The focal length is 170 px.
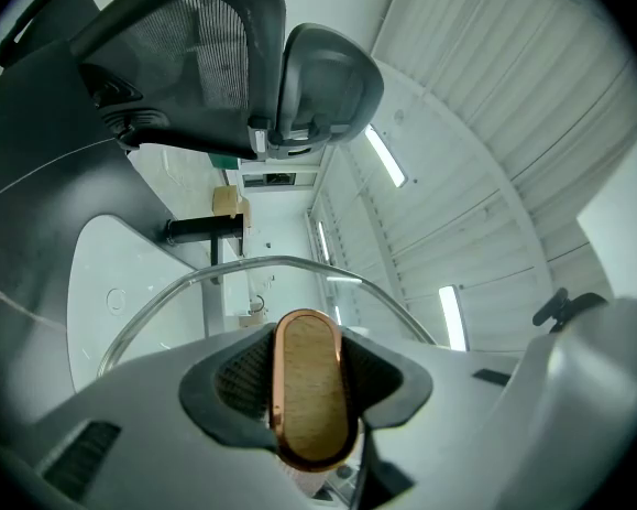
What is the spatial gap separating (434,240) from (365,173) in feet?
6.15

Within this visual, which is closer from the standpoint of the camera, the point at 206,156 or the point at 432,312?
the point at 432,312

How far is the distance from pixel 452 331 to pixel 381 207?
211.3cm

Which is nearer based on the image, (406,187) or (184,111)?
(184,111)

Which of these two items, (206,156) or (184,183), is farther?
(206,156)

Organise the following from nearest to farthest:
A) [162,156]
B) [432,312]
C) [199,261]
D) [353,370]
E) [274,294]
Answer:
[353,370] → [199,261] → [162,156] → [432,312] → [274,294]

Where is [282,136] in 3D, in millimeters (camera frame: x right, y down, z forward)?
(-61, -206, 242)

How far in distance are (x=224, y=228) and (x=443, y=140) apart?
2.31m

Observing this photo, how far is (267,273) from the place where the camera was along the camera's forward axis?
15.661 feet

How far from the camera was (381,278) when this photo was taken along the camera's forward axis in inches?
117.29

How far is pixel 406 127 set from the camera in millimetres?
1812

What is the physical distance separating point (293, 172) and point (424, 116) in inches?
131.24

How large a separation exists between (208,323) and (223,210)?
2.76m

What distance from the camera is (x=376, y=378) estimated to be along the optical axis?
0.07 meters

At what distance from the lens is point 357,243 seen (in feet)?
11.98

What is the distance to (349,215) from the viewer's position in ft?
12.40

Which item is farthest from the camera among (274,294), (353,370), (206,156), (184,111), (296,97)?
(274,294)

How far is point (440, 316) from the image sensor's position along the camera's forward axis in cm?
183.8

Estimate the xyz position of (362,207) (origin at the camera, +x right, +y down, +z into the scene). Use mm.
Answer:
(848, -897, 3050)

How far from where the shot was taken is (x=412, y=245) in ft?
7.27

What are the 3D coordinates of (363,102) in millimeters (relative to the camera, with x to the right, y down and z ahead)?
(86, -269, 225)

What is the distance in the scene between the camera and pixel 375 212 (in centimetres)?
289.7

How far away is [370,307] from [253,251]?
136.16 inches
